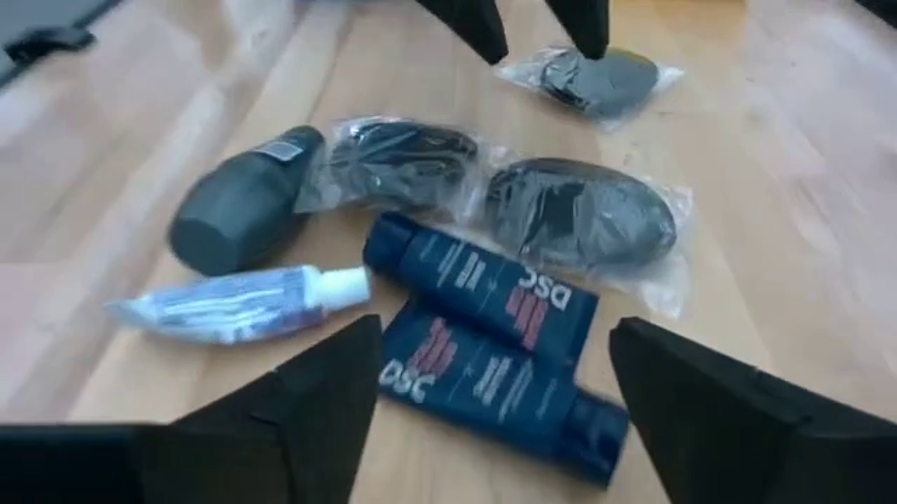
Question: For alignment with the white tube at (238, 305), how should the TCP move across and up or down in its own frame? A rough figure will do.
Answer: It's 10 cm to the left and 3 cm down in the gripper's frame.

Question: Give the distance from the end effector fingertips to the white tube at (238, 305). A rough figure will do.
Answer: It's 12 cm.

